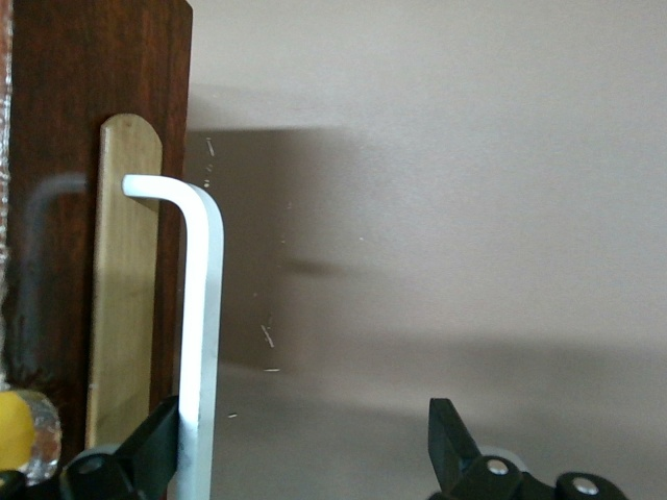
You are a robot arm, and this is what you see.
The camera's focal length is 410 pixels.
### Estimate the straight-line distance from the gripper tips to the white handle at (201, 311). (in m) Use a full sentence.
Measured at the fingertips, my distance to the white handle at (201, 311) is 0.064 m.

